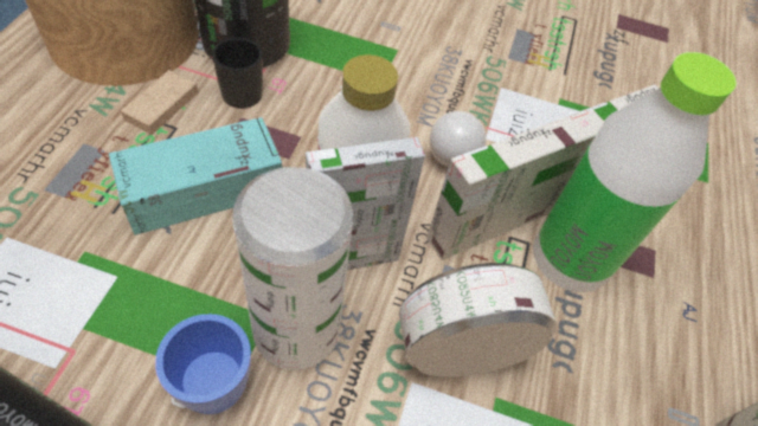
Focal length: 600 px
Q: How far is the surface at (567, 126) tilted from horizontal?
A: 0 deg
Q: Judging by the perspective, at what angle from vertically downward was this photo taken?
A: 35 deg
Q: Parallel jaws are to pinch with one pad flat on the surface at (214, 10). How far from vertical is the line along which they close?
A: 90 deg
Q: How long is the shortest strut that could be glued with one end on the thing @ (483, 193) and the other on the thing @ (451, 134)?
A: 3 centimetres
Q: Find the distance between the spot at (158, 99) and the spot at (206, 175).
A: 11 centimetres
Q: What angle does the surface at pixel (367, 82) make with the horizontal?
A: 0 deg
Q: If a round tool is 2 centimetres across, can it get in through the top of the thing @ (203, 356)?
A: yes
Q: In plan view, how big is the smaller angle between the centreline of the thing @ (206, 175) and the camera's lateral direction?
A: 24 deg
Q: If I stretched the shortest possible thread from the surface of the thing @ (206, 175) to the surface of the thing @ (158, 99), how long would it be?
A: 4 centimetres
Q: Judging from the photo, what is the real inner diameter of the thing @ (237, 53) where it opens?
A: 3 centimetres
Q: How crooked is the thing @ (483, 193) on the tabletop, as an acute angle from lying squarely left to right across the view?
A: 28 deg
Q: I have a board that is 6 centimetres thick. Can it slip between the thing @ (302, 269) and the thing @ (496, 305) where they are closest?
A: no
